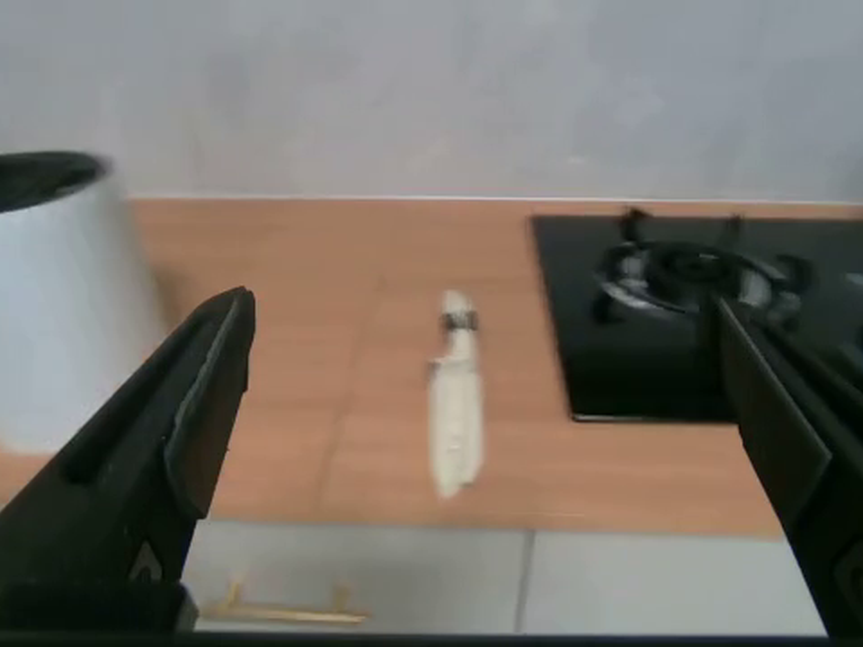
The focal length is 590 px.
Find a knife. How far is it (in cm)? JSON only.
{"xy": [455, 417], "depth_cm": 49.6}
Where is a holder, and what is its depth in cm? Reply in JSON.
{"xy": [26, 290], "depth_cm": 39.3}
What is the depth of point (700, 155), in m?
0.889
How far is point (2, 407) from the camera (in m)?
0.436
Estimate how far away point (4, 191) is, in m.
0.422
